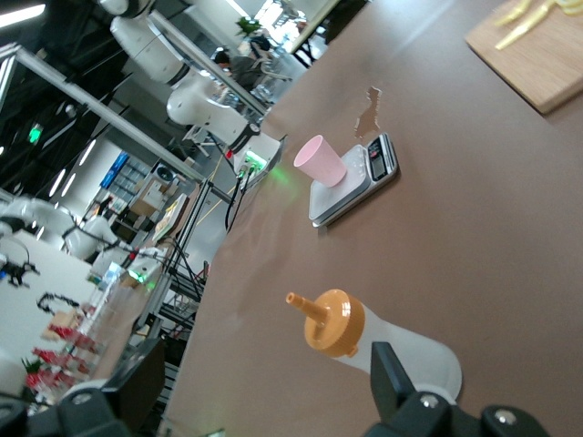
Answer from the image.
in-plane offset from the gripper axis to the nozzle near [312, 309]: right: 28 millimeters, down: 28 millimeters
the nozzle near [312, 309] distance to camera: 287 millimeters
